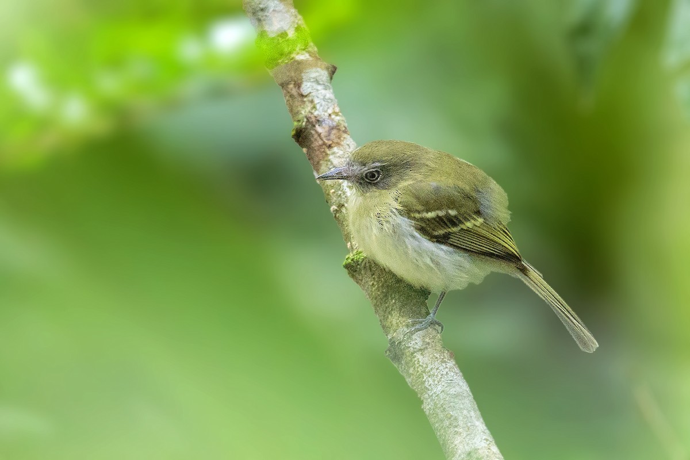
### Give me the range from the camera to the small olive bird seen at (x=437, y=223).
29.9 cm

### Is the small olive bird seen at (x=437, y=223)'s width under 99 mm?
yes

